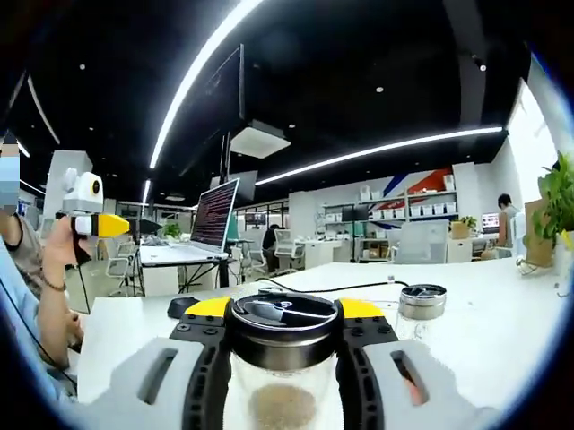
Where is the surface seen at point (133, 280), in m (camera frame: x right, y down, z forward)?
(-2.013, 0.879, 1.800)

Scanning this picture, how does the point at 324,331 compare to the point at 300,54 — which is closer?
the point at 324,331

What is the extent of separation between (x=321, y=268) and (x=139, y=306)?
0.84 metres

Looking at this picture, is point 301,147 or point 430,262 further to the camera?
point 301,147

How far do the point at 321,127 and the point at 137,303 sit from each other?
11.344ft

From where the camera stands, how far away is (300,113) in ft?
8.90

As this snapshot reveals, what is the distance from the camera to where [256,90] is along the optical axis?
2.18 m

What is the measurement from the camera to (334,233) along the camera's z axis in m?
5.37

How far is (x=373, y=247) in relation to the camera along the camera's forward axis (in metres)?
4.76

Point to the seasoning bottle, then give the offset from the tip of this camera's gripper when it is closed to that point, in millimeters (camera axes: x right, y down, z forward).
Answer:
(283,362), offset (-12, 13, -60)

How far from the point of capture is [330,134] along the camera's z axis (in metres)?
3.32

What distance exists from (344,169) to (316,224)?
72.74 inches

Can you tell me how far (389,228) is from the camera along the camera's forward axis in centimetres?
446.7

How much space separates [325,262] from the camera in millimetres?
3381

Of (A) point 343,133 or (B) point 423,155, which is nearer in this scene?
(A) point 343,133

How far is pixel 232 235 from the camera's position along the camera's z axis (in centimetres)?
204.4

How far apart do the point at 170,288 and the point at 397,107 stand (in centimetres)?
394.3

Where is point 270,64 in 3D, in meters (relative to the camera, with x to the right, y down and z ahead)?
(-0.172, -1.783, 1.727)
